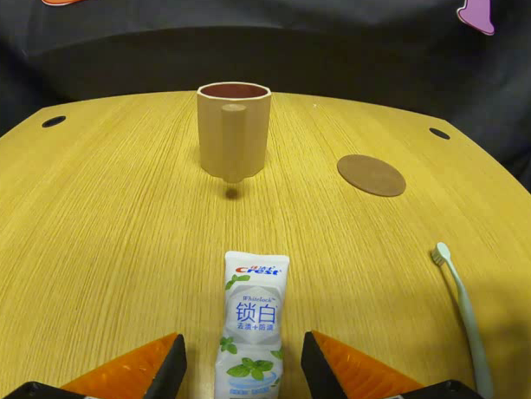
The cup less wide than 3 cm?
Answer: No.
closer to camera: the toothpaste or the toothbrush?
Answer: toothpaste
